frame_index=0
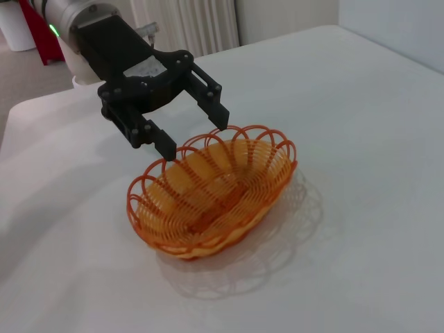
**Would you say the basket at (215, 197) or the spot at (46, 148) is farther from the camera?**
The more distant is the spot at (46, 148).

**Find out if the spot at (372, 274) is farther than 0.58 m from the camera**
no

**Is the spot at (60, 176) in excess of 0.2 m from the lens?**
yes

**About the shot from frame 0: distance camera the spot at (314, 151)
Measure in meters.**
It's 0.457 m away.

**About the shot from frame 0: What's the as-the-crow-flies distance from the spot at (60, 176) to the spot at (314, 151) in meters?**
My estimate is 0.291 m.

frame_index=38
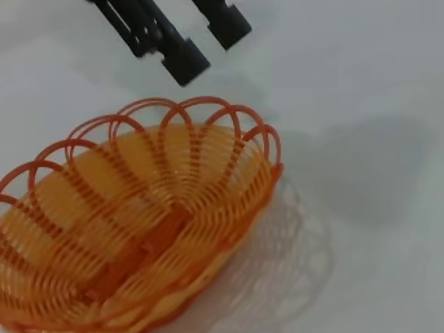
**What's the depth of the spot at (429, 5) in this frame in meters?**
Its depth is about 0.594 m.

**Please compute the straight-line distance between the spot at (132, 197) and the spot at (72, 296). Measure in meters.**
approx 0.073 m

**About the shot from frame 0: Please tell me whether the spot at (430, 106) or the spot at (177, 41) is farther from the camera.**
The spot at (177, 41) sits farther back.

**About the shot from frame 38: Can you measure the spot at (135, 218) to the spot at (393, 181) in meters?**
Looks like 0.138 m.

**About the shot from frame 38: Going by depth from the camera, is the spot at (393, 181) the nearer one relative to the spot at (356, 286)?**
no

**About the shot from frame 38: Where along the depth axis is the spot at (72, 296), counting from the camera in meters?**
Roughly 0.373 m from the viewpoint.

